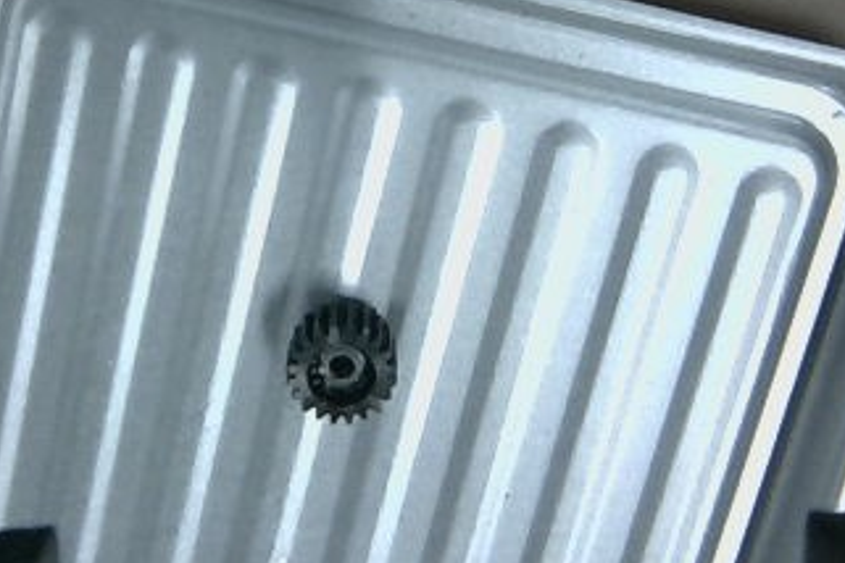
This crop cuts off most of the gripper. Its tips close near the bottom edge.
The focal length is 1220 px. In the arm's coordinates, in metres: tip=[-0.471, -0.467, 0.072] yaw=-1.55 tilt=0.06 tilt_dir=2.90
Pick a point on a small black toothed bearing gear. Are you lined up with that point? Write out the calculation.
Small black toothed bearing gear: at (343, 372)
Going straight down, the gripper lands at: (402, 339)
Gap right in the image ≈ -0.012 m
Gap up in the image ≈ -0.006 m
Image right, in the arm's axes = (cos(yaw), sin(yaw)) = (cos(-1.55), sin(-1.55)) = (0.021, -1.000)
Image up, in the arm's axes = (-sin(yaw), cos(yaw)) = (1.000, 0.021)
Move = gap right × image right + gap up × image up = -0.012 × (0.021, -1.000) + (-0.006) × (1.000, 0.021) = (-0.006, 0.012) m
Goal = tip + move = (-0.471, -0.467) + (-0.006, 0.012) = (-0.477, -0.455) m
Distance to move = √((-0.006)² + 0.012²) = 0.013 m
Lined up (within 0.02 m)? 0.013 < 0.02, so yes
